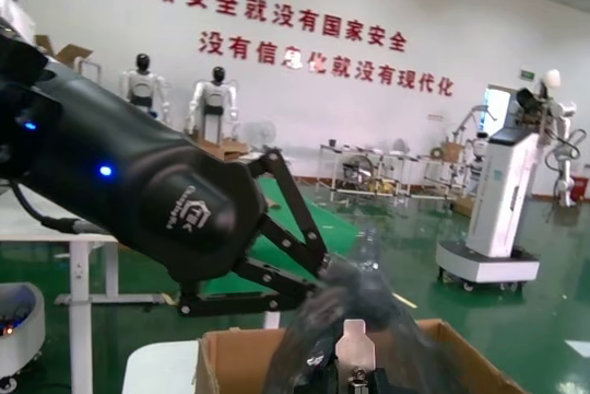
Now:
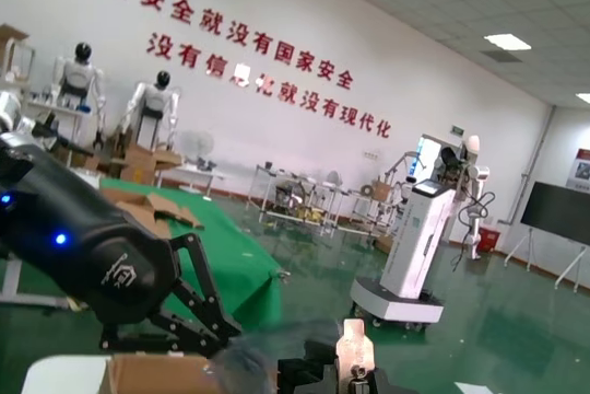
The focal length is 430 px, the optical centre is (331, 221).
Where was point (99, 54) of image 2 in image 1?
[158, 61]
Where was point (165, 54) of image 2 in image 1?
[217, 50]
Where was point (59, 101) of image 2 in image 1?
hidden
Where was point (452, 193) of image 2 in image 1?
[535, 137]
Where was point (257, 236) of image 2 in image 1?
[332, 213]
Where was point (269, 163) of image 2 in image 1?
[332, 141]
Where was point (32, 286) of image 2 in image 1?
[133, 286]
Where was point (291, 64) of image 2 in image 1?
[340, 36]
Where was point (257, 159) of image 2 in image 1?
[320, 139]
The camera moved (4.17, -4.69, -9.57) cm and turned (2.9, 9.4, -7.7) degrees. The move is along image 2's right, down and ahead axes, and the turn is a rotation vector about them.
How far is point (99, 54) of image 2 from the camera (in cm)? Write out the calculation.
In image 1: (158, 61)
Lens distortion: small
Without the rotation = (158, 61) rotated by (-2.9, -9.4, 7.7) degrees = (98, 46)
Shift in y = 46 - 54 = -8 px, too small to triangulate
Depth ≈ 542.6 cm
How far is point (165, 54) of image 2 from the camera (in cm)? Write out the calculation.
In image 1: (217, 50)
Lens distortion: small
Without the rotation = (217, 50) rotated by (-2.9, -9.4, 7.7) degrees = (165, 47)
Shift in y = 47 - 54 = -7 px, too small to triangulate
Depth ≈ 571.8 cm
